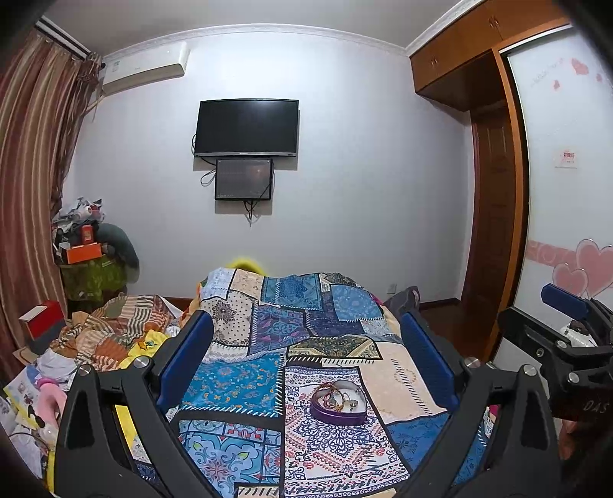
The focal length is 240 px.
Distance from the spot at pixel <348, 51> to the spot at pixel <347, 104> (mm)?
584mm
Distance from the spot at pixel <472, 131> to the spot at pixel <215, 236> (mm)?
2591mm
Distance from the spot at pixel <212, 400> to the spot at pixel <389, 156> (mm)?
1919mm
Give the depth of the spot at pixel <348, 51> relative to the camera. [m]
1.502m
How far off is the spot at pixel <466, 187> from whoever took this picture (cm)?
190.4cm
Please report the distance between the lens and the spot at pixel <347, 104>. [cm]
160.1cm
